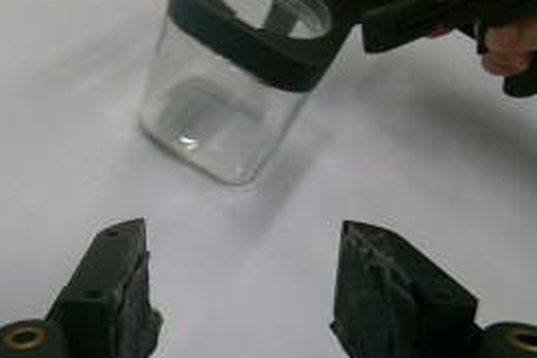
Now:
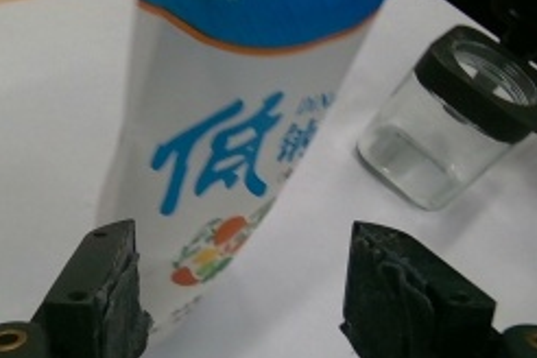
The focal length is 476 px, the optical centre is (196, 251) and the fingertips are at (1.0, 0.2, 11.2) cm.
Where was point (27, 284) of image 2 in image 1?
out of view
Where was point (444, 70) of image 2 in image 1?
[202, 10]
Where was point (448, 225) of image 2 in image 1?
[267, 198]
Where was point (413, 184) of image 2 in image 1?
[219, 154]
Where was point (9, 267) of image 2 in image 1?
out of view
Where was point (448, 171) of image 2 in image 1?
[266, 124]
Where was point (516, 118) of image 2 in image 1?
[298, 61]
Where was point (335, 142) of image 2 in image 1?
[112, 117]
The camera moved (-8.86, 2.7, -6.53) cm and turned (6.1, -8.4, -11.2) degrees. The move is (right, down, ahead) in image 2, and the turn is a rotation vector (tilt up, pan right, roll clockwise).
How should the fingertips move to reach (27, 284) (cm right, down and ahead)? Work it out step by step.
Same point in image 1: out of view, so can't triangulate
Depth ≈ 20.3 cm
Right of the camera = (x - centre x) × depth / focal length = (27 - 196) × 20.3 / 476 = -7.2 cm
Down from the camera = (y - centre y) × depth / focal length = (284 - 251) × 20.3 / 476 = 1.4 cm
Offset = (right, down, depth) - fingertips = (-7.2, 1.4, 20.3) - (1.0, 0.2, 11.2) = (-8.2, 1.2, 9.1) cm
Would the fingertips close on that exact spot? no
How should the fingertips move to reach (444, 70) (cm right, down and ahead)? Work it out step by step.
Same point in image 1: (202, 10)
Lens distortion: small
With the camera's turn undone = (202, 10) rotated by (-6.1, 8.4, 11.2) degrees = (311, 79)
Shift in x = 311 - 444 = -133 px
Pixels from centre = 311 - 196 = 115 px
Depth = (focal length × move right - pixels from centre × move ahead) / shift = (476 × (-8.86) - 115 × (-6.53)) / (-133) = (-4217.36 - (-750.95)) / (-133) = -3466.41 / (-133) = 26.1 cm
Right of the camera = (x - centre x) × depth / focal length = (444 - 196) × 26.1 / 476 = 13.6 cm
Down from the camera = (y - centre y) × depth / focal length = (70 - 251) × 26.1 / 476 = -9.9 cm
Offset = (right, down, depth) - fingertips = (13.6, -9.9, 26.1) - (1.0, 0.2, 11.2) = (12.6, -10.1, 14.9) cm
Would the fingertips close on that exact spot? no
